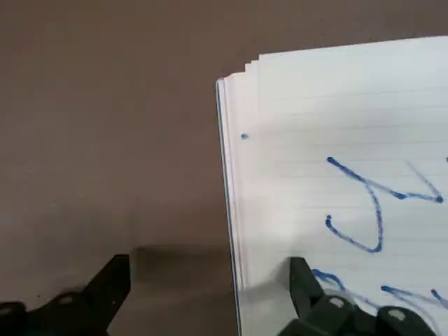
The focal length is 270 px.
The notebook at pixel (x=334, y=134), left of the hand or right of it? Right.
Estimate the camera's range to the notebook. 136 millimeters.
